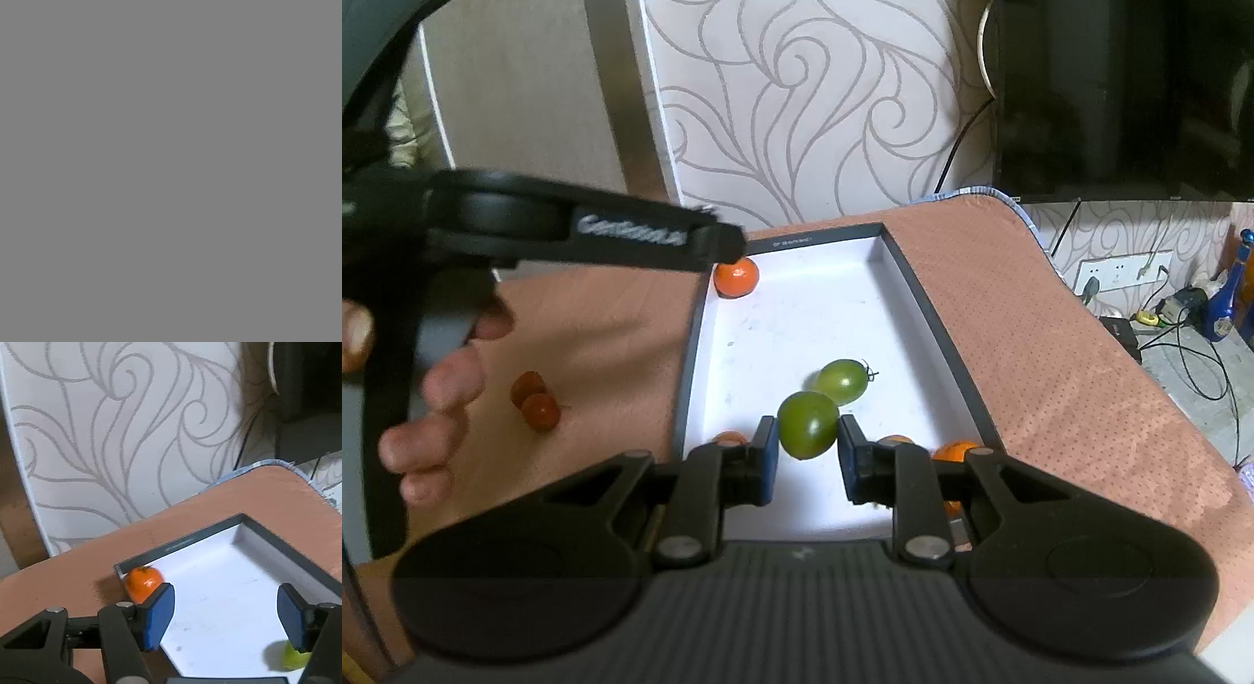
distance camera the tray @ (317, 569)
[A] 56.2 centimeters
[B] 29.1 centimeters

B

What's the depth of the orange @ (142, 582) in this frame?
[A] 20.2 centimeters
[B] 12.8 centimeters
[C] 31.8 centimeters
[D] 8.1 centimeters

C

Please tell me the depth of point (47, 559) as seen from the camera.
[A] 11.1 centimeters
[B] 22.7 centimeters
[C] 46.6 centimeters

C

Which of point (300, 446) and point (101, 581) is the camera farther from?
[A] point (300, 446)
[B] point (101, 581)

A

Estimate depth: point (322, 416).
[A] 40.0 centimeters
[B] 59.9 centimeters
[C] 89.6 centimeters
[D] 134.1 centimeters

B

Please report the distance between the lens and point (20, 533).
[A] 22.1 centimeters
[B] 42.8 centimeters

B

